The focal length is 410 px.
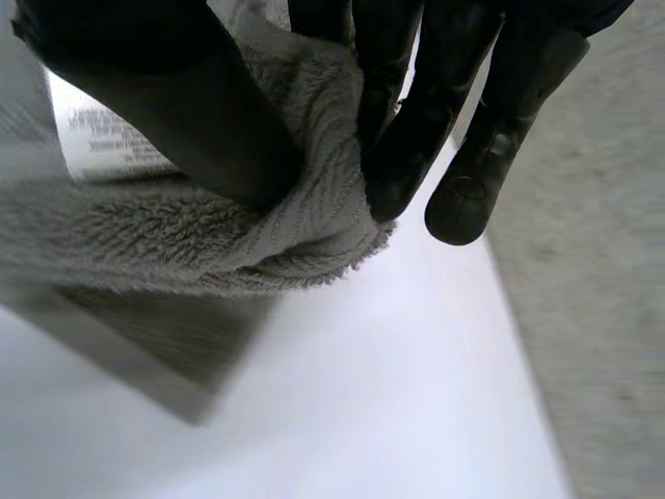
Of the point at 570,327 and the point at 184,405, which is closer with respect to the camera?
the point at 184,405

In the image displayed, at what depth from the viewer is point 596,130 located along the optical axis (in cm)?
52.4

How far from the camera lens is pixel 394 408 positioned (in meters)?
0.361

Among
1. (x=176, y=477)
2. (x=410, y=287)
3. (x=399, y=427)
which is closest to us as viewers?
(x=176, y=477)

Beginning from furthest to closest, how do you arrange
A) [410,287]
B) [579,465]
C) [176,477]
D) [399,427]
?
[579,465] → [410,287] → [399,427] → [176,477]

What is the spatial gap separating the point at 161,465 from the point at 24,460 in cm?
6.4

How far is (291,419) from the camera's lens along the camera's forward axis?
28.6 cm

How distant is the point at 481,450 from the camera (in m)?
0.432

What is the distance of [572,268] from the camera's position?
21.48 inches

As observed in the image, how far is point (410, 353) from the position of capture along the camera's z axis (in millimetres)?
404

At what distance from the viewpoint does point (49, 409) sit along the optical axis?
0.646 feet

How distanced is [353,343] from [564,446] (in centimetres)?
40.9

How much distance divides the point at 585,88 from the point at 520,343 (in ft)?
1.174

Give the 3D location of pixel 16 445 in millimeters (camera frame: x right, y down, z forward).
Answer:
(-142, 91, 185)

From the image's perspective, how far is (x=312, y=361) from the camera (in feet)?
1.042

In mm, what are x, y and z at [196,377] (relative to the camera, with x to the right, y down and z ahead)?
(-81, 81, 252)

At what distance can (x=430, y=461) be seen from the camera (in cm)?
37.0

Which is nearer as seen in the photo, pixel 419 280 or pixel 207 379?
pixel 207 379

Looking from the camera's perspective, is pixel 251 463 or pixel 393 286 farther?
pixel 393 286

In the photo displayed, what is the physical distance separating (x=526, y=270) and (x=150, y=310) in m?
0.520

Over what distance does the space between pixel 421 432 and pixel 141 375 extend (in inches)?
10.14

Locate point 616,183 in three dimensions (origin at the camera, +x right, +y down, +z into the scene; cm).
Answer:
(36.2, -7.9, 51.0)
